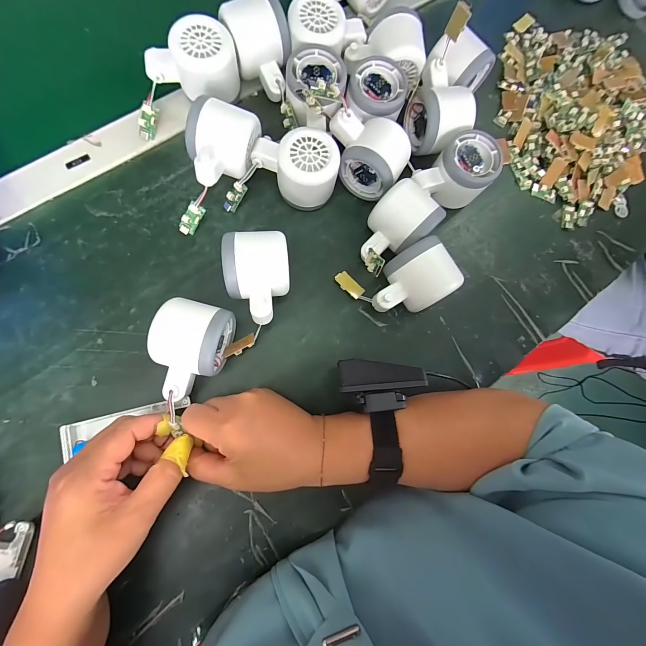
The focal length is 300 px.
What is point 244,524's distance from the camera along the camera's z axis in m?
0.274

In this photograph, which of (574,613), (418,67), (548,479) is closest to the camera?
(574,613)

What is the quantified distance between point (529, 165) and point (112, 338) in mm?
485

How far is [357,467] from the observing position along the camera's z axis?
0.239m

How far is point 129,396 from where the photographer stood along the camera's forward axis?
28.5 centimetres

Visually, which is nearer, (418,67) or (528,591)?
(528,591)

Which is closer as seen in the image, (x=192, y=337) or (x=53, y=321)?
(x=192, y=337)

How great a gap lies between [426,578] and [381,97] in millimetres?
400

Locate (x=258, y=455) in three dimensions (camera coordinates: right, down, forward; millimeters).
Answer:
(-48, 97, 224)

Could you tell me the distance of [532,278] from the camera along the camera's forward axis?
34.0 cm

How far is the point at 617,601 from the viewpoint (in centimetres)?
15.1

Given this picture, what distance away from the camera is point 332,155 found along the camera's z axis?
0.281 meters

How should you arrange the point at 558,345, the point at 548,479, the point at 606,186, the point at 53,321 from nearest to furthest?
the point at 548,479, the point at 53,321, the point at 606,186, the point at 558,345

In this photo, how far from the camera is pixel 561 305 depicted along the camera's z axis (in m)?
0.335

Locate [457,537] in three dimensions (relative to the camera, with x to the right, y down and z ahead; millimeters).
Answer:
(93, 148, 211)

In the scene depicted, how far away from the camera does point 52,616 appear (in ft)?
0.601

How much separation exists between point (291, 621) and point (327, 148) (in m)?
0.376

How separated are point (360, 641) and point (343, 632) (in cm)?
1.1

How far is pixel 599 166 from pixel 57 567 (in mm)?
607

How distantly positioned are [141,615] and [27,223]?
36.6 cm

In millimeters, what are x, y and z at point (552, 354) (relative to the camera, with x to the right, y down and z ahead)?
(567, 78, 754)

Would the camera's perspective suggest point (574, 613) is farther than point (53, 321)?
No

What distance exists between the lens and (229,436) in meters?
0.220
